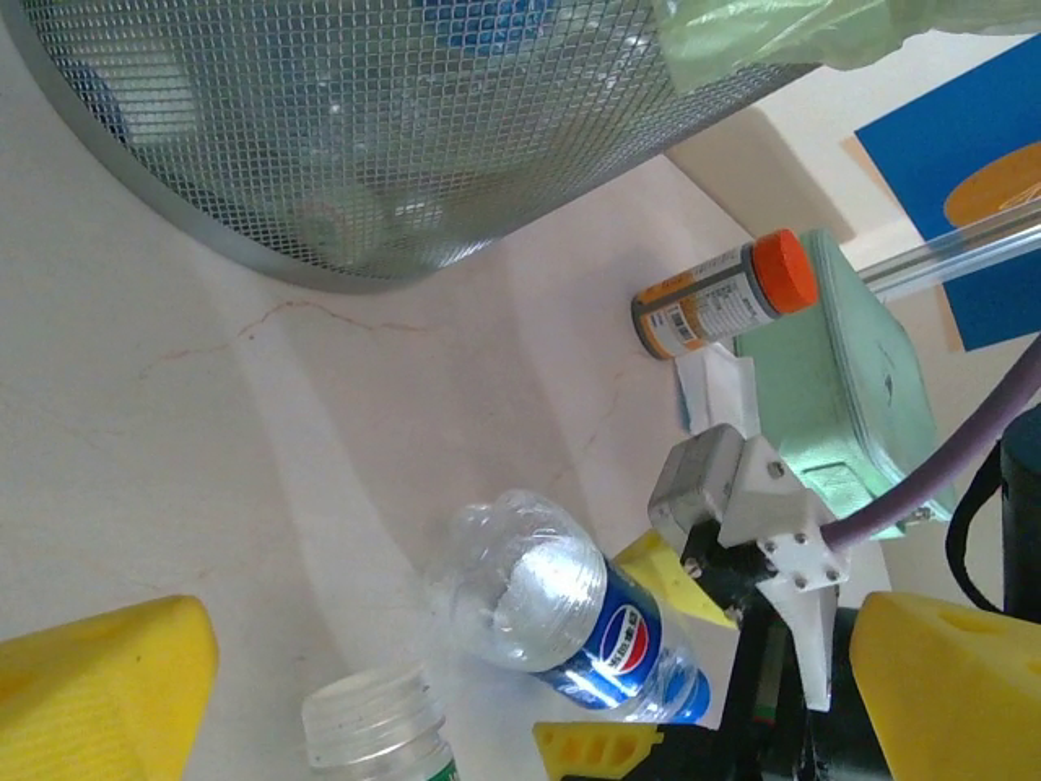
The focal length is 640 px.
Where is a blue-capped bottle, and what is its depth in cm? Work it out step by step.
Location: (532, 601)
Endpoints: (546, 682), (607, 561)
Apparent size = √((607 - 546)² + (682 - 561)²) = 136 px
True size ≈ 5.2 cm
Distance from the camera = focal length · true size / apparent size = 640 · 5.2 / 136 = 24.5 cm
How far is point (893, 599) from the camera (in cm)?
8.5
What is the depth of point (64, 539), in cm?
17.3
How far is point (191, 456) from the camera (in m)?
0.204
